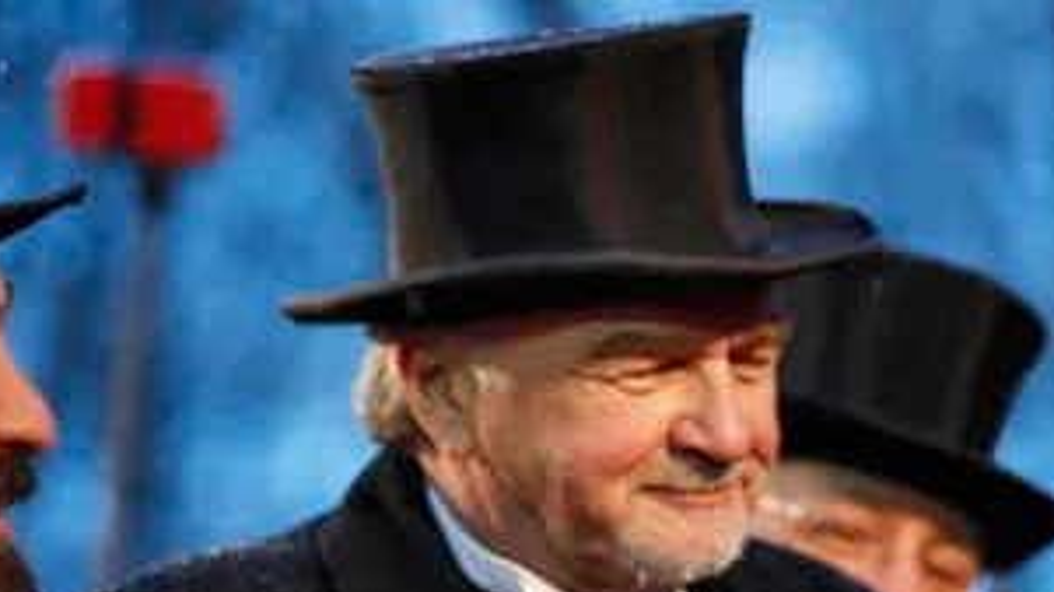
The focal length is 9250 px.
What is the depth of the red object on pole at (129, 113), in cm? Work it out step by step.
Endpoints: (53, 109), (227, 116)
Actual size ≈ 35.8 cm
Size in the image = sqrt((227 - 53)^2 + (116 - 109)^2) = 174 px
Distance from the camera = focal length * actual size / size in the image = 9250 * 35.8 / 174 = 1903.2 cm
